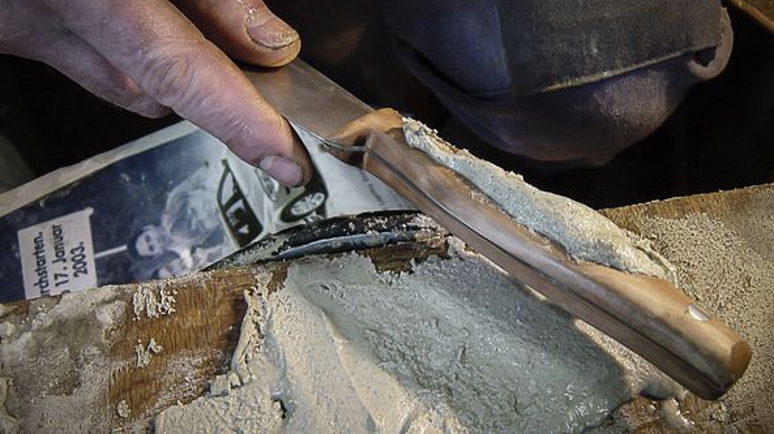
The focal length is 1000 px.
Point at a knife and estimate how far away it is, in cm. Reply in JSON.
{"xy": [516, 244], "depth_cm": 28.4}
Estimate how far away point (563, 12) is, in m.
0.372
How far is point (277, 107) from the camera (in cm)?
32.3
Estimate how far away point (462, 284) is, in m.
0.305
